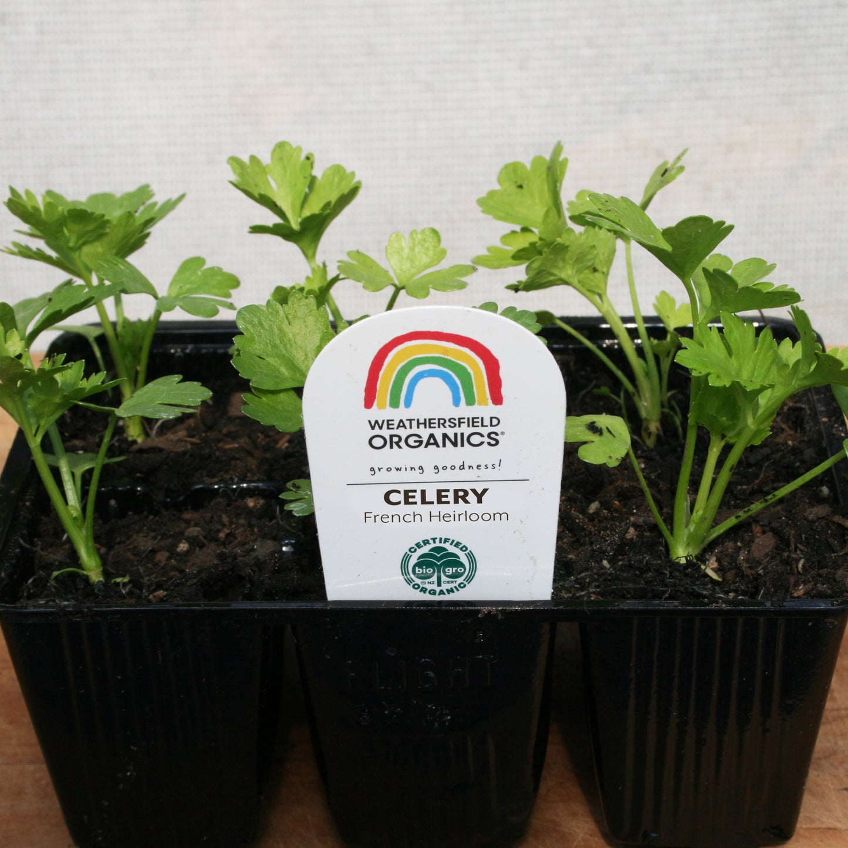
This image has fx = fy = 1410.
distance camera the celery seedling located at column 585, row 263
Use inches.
12.4
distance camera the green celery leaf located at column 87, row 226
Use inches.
12.5
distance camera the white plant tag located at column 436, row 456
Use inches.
10.1
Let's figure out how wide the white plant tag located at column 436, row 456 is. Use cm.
5.4
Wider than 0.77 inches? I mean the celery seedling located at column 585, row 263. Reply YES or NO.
YES
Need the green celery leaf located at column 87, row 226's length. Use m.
0.041
